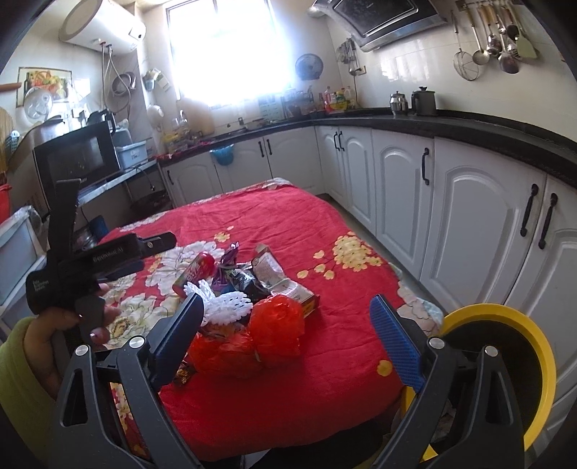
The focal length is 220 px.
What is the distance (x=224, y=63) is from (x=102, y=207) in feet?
5.695

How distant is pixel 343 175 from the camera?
54.40 inches

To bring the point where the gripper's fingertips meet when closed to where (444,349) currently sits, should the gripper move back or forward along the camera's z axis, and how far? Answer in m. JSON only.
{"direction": "back", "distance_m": 0.069}

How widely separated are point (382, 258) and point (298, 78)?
2.225 metres

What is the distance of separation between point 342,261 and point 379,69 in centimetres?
175.1

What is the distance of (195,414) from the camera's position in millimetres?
159

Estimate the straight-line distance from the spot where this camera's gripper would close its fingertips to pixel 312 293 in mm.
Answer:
135

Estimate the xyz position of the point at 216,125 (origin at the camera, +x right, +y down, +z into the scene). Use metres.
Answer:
(-0.703, -1.116, 1.937)

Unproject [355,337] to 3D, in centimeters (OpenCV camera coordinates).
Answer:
(7.5, 11.0, 21.7)

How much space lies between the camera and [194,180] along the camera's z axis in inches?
63.41

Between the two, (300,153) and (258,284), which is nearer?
(258,284)

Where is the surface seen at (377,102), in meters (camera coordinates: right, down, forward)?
(0.745, -1.111, 1.471)

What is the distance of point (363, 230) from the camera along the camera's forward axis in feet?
4.593

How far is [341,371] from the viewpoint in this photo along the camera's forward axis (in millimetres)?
187

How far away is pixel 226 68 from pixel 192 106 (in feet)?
1.714

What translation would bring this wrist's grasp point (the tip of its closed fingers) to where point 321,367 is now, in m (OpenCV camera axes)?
(0.035, 0.097, 0.066)

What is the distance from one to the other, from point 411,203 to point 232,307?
79.9 centimetres

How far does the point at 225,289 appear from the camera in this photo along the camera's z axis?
29.7 centimetres

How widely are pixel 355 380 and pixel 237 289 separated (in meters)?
0.171

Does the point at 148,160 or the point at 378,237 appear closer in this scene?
the point at 378,237

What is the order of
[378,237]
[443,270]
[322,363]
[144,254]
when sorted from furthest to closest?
[378,237], [443,270], [322,363], [144,254]

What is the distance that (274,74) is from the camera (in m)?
1.777

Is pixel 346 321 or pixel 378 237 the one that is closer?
pixel 346 321

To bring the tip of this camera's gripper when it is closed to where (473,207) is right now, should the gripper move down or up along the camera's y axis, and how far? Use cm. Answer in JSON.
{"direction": "up", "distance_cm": 11.8}

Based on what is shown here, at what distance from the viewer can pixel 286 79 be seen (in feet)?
5.963

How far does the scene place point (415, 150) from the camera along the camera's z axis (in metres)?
0.634

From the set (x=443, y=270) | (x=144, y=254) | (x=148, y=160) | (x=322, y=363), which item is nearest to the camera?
(x=144, y=254)
